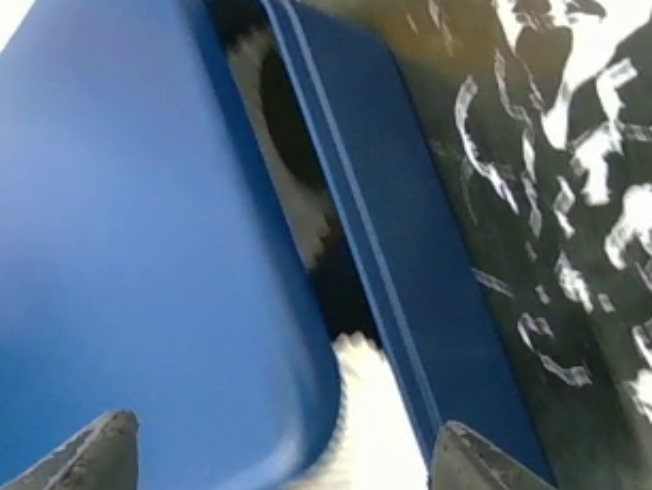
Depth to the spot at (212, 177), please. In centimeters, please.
Estimated at 21.6 centimeters.
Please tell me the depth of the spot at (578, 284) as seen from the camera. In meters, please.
I'd estimate 0.232 meters.
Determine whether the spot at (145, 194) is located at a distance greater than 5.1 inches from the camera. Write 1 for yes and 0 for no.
1
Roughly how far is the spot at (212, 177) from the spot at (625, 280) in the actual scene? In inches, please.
Roughly 4.4 inches in a straight line.
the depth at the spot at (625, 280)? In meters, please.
Approximately 0.225 meters.
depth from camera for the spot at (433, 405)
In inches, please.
I'd say 7.6 inches.
